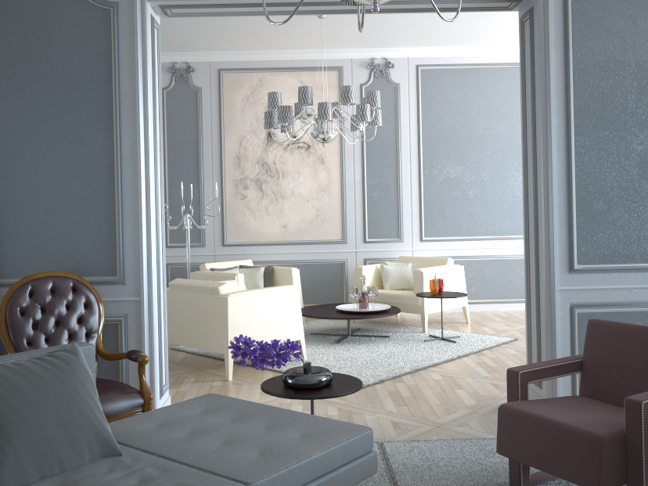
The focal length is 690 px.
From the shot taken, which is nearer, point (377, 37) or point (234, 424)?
point (234, 424)

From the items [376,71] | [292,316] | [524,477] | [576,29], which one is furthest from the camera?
[376,71]

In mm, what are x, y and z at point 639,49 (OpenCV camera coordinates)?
(1628, -1000, 3577)

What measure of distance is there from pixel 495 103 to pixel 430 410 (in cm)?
431

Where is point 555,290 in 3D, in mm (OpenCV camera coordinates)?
(1190, 244, 3610)

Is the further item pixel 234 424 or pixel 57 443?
pixel 234 424

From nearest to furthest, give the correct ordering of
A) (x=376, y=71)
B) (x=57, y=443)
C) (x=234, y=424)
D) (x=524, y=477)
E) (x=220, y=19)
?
(x=57, y=443)
(x=234, y=424)
(x=524, y=477)
(x=220, y=19)
(x=376, y=71)

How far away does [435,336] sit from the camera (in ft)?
19.1

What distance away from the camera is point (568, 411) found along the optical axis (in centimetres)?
253

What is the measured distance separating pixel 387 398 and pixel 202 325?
1.42 m

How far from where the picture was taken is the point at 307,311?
5892 millimetres

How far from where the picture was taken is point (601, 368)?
9.13ft

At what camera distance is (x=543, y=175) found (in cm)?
360

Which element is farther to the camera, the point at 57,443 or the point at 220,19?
the point at 220,19

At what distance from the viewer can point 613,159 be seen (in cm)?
360

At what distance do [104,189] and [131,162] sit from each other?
0.19 meters

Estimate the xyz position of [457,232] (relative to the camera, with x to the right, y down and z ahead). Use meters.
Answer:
(1.39, -0.12, 7.26)

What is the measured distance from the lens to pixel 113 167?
351 cm

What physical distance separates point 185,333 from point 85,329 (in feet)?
5.12

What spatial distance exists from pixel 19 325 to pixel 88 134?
101 cm

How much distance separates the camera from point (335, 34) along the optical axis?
6434 millimetres

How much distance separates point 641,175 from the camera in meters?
3.61

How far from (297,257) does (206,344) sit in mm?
2610
